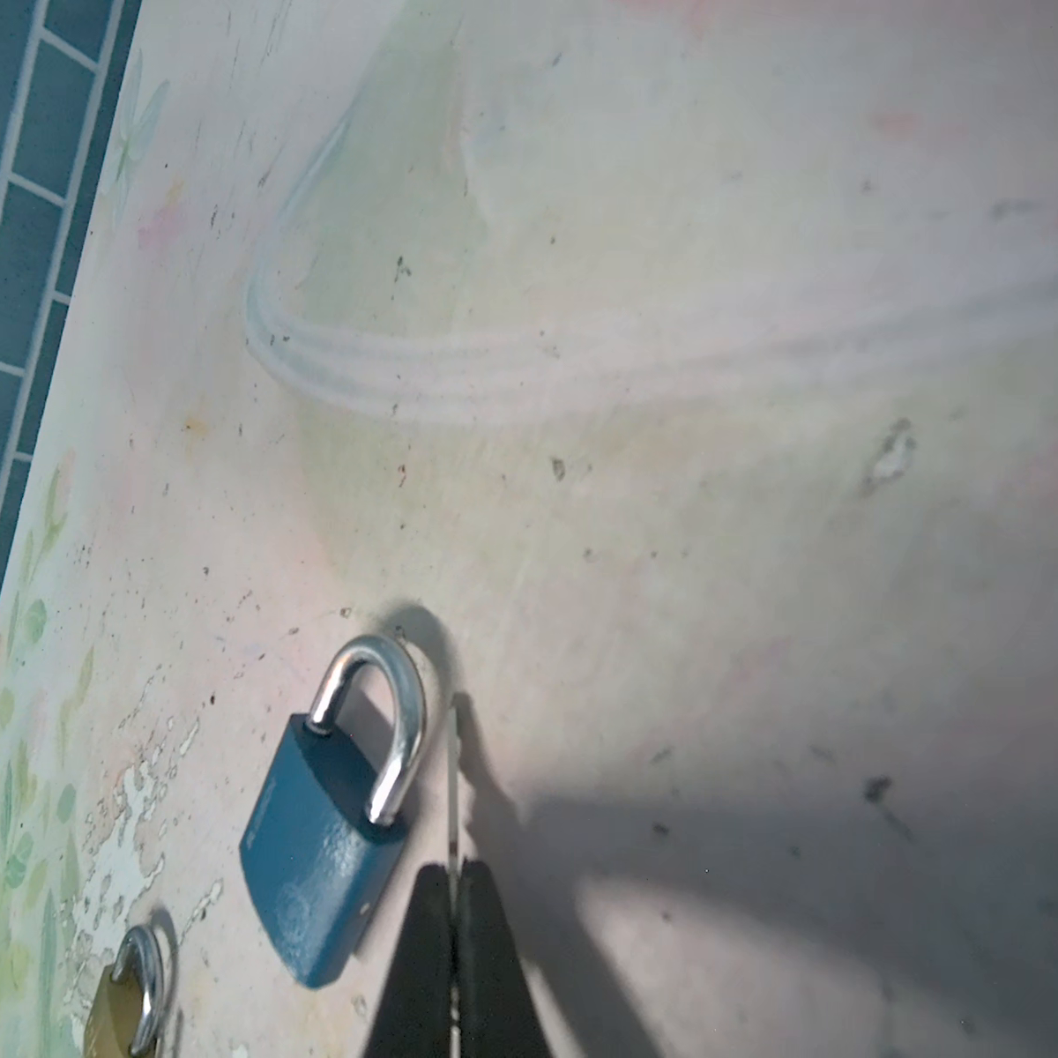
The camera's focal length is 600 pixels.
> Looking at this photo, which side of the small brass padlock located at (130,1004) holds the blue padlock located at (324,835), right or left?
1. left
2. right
2
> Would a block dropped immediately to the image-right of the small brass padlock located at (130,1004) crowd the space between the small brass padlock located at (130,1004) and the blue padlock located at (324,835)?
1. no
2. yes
2
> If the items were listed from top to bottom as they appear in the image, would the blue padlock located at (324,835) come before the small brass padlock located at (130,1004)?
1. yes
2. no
1
